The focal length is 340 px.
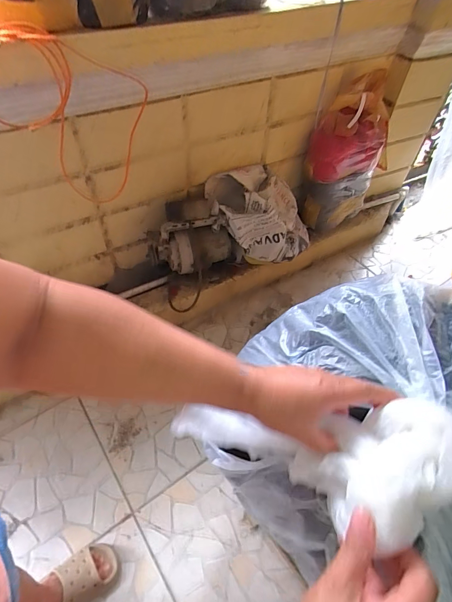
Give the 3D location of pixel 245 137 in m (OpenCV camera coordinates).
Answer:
(0.061, -0.525, 1.108)

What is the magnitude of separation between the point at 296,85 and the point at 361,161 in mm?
362

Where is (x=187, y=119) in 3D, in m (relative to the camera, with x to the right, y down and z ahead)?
(-0.110, -0.519, 0.986)

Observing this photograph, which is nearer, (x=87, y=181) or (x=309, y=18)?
(x=309, y=18)

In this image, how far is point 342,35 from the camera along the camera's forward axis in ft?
2.913

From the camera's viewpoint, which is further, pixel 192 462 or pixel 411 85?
pixel 411 85

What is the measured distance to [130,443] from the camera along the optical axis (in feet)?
3.537

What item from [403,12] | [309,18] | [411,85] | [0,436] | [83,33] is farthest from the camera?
[411,85]

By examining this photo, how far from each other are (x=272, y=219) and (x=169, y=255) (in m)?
0.359

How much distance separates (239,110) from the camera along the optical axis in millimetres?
1026

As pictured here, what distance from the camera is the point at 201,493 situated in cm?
99.5

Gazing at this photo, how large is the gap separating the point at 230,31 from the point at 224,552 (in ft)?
4.152

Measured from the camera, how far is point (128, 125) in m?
0.893

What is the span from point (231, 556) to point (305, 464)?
30.95 inches

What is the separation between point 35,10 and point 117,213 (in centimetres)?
53.8

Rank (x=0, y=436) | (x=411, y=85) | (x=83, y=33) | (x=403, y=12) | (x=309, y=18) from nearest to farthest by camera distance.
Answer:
(x=83, y=33) < (x=309, y=18) < (x=403, y=12) < (x=0, y=436) < (x=411, y=85)

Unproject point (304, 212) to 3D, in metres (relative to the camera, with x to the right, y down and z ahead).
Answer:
(0.331, -0.375, 1.450)

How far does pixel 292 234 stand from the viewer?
1328 millimetres

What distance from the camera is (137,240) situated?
1219 mm

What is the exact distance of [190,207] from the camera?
1079 millimetres

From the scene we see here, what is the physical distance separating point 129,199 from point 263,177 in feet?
1.570

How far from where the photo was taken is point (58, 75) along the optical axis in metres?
0.662
